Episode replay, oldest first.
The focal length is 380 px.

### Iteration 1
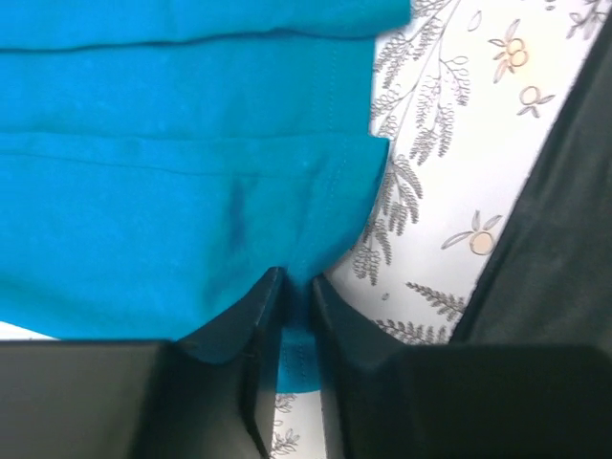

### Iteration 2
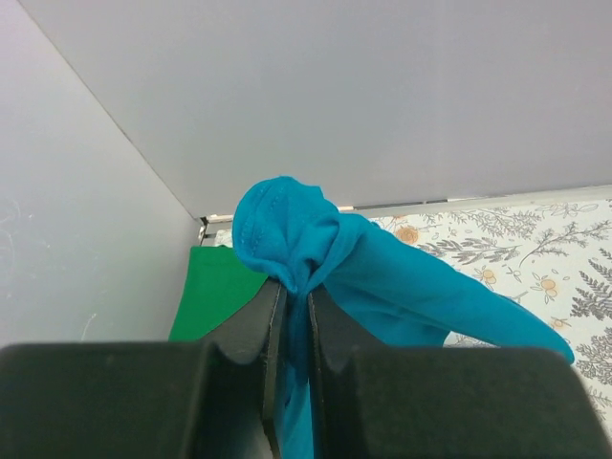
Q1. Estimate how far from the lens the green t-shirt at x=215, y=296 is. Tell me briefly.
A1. Roughly 476 millimeters from the viewpoint.

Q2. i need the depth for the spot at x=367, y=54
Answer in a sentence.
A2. I'd estimate 357 millimeters.

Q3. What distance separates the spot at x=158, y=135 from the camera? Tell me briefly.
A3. Roughly 469 millimeters.

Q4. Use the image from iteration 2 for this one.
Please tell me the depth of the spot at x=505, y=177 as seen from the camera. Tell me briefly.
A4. Roughly 467 millimeters from the viewpoint.

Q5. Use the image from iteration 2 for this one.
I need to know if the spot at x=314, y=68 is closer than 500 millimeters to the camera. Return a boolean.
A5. true

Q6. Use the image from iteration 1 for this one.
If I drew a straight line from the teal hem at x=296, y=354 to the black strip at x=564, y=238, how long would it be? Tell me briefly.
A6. Roughly 107 millimeters.

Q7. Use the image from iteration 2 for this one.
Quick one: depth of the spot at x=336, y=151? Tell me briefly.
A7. 464 millimeters from the camera.

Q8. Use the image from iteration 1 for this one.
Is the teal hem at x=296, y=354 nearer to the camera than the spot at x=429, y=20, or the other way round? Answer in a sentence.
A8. The spot at x=429, y=20 is nearer.

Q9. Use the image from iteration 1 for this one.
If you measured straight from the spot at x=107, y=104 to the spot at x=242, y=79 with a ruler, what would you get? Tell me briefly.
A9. Around 61 millimeters, point to point.

